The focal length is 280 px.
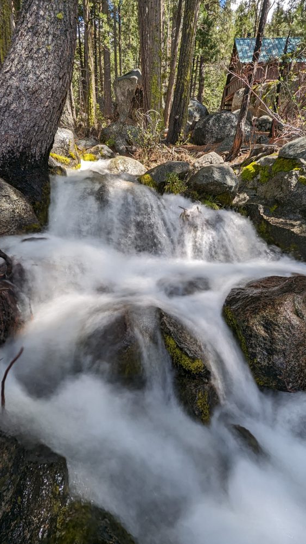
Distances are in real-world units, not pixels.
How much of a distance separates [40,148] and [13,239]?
5.78ft

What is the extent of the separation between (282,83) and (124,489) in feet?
31.2

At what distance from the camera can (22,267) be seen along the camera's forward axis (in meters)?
3.58

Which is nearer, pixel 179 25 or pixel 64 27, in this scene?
pixel 64 27

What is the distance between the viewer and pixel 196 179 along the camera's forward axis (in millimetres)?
6226

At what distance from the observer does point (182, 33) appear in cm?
941

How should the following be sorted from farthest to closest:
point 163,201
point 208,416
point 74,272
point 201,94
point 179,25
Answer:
point 201,94
point 179,25
point 163,201
point 74,272
point 208,416

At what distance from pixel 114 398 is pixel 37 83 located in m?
4.73

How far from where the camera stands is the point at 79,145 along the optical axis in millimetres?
10171

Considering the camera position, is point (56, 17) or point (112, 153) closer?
point (56, 17)

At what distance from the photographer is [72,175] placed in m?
6.48

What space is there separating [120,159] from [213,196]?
9.57ft

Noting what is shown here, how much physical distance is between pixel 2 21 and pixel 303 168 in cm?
860

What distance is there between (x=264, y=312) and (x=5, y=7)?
33.9 ft

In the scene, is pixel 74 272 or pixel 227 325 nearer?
pixel 227 325

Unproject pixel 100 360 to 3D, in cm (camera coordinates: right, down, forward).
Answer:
(-52, 87, 275)

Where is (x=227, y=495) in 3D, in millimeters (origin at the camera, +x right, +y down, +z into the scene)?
(561, 1684, 2091)

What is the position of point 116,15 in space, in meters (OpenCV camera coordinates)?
(-2.90, -20.55, 22.50)

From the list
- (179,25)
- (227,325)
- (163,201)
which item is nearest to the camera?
(227,325)

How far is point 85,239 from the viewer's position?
17.0 feet

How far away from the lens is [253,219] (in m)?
6.19

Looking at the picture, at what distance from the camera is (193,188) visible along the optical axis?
248 inches

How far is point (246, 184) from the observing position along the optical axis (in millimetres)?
6639
